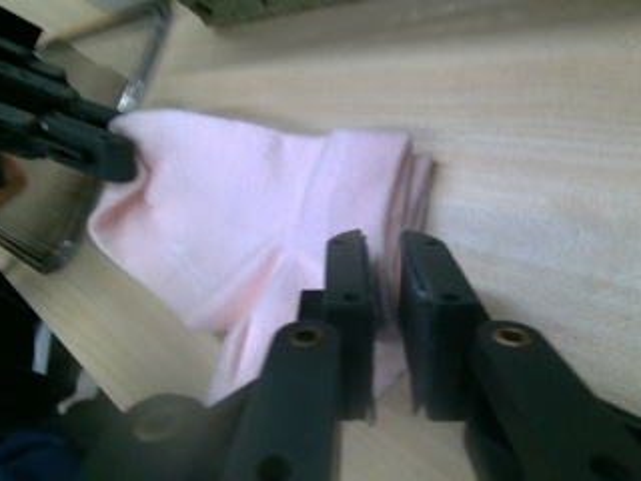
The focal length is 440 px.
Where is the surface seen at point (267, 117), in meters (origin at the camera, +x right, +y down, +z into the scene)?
(-0.023, -0.055, 0.195)

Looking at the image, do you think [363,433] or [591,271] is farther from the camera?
[363,433]

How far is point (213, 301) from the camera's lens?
0.547 ft

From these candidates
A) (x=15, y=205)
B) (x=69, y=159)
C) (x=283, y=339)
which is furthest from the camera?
(x=15, y=205)

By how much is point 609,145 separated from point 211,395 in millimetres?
147

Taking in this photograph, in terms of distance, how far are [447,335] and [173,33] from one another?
28.8 cm

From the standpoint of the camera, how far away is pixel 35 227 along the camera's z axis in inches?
13.07

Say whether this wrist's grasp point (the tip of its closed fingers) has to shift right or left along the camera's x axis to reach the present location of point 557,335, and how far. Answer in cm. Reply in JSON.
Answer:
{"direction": "right", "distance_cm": 4.0}

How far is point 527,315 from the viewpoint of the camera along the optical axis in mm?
103

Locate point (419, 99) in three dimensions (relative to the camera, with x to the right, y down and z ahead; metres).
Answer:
(0.033, -0.047, 0.144)

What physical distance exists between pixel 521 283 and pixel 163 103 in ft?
0.768

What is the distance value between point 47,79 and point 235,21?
3.95 inches

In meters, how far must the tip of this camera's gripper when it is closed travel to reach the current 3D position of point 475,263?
0.028

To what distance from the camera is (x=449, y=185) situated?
0.126 metres

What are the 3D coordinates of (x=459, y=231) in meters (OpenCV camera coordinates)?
(0.040, -0.003, 0.121)

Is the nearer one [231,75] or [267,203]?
[267,203]

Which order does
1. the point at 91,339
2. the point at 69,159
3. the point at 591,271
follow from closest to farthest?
the point at 591,271 → the point at 69,159 → the point at 91,339

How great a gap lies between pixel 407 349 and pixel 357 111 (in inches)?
3.97

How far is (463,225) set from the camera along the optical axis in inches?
4.76

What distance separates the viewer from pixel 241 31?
0.762 ft

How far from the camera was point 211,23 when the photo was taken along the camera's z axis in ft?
0.813

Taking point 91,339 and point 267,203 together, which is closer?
point 267,203

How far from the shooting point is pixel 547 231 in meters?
0.106

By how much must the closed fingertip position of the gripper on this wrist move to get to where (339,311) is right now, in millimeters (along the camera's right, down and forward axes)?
(-12, 4, -39)

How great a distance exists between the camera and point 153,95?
0.278 meters

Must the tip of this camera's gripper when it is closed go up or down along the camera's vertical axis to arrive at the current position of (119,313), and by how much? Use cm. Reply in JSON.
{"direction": "down", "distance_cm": 2.9}
